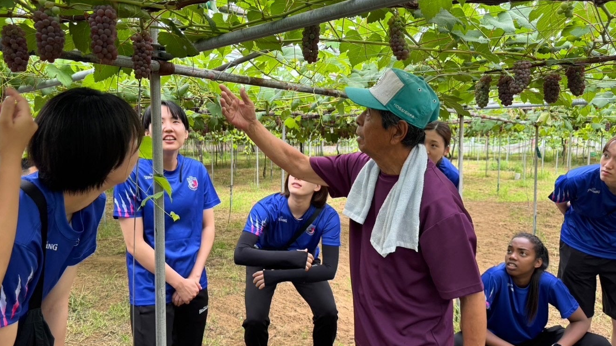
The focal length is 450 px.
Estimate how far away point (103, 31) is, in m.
1.052
